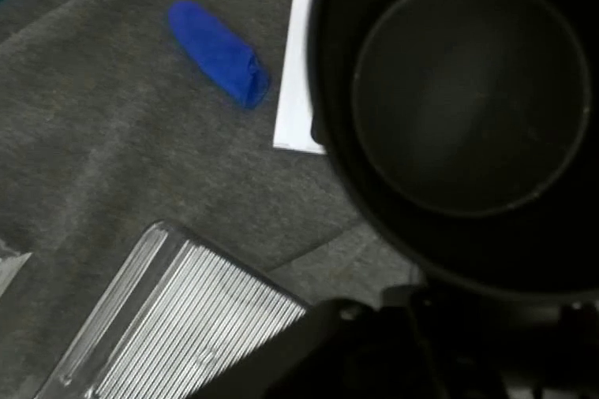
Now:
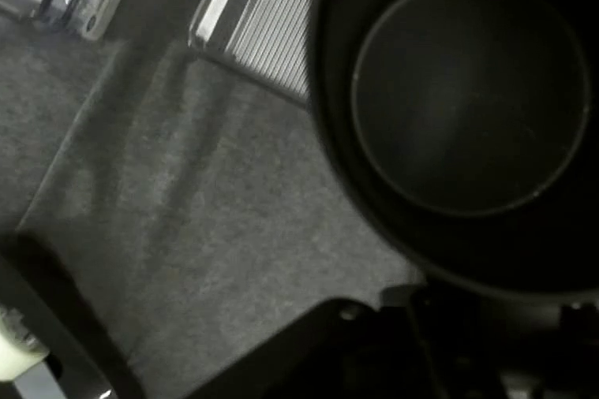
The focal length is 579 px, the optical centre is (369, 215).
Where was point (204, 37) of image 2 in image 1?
[62, 378]
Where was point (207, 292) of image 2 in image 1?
out of view
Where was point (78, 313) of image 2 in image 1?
out of view
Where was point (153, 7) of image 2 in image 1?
[9, 343]
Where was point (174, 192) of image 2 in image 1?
out of view
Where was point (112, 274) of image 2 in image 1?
out of view
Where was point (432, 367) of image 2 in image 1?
on the gripper
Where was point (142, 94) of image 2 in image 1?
out of view
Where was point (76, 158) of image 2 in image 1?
out of view
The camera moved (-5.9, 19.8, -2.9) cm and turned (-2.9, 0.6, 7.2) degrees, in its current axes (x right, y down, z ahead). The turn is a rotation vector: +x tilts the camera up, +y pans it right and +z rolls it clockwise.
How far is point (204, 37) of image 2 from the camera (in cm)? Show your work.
Match in image 1: (62, 378)
Lens distortion: small
Corrected for the turn = (62, 378) rotated by (2.9, -0.6, -7.2) degrees = (80, 385)
Parallax in y = 385 − 37 = 348 px
Pixels from centre = 385 − 215 = 170 px
Depth = (focal length × move down − pixels from centre × move ahead) / parallax = (579 × 19.8 − 170 × (-2.9)) / 348 = (11464.2 − (-493)) / 348 = 11957.2 / 348 = 34.4 cm
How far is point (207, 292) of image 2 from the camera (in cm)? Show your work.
Match in image 1: out of view, so can't triangulate
Depth by eye ≈ 36.1 cm
